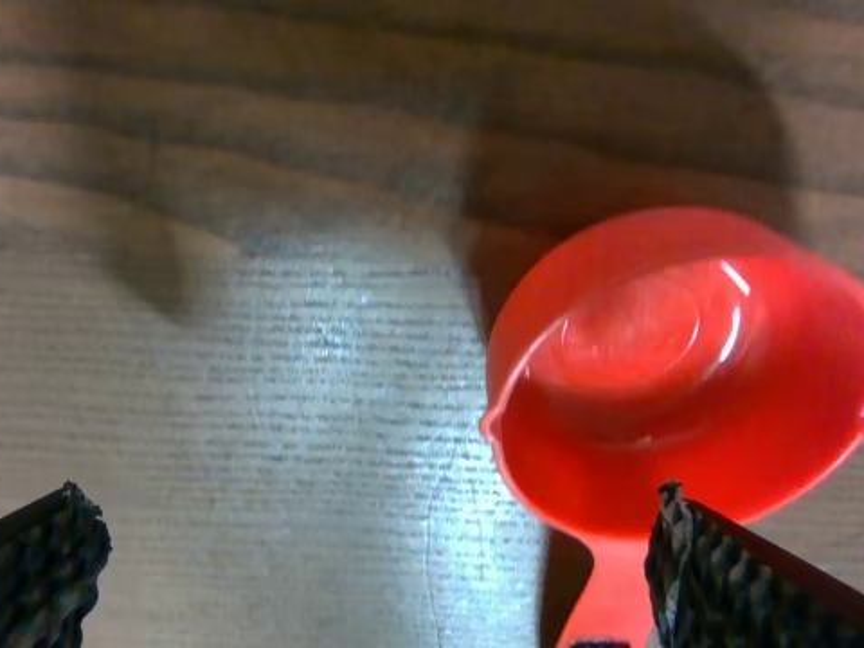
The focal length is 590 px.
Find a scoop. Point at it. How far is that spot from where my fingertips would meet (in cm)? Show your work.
Where the fingertips would meet: at (374, 531), depth ≈ 9.5 cm
Scoop: at (693, 344), depth ≈ 12.1 cm
Forward = object depth − fingertip depth = 12.1 − 9.5 = 2.6 cm
Right of the fingertips ≈ 6.6 cm
Down from the fingertips ≈ -3.0 cm
Total distance = √(forward² + right² + down²) = √(2.6² + 6.6² + (-3.0)²) = 7.7 cm
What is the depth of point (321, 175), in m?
0.113
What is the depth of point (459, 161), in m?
0.111
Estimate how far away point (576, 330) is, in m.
0.120
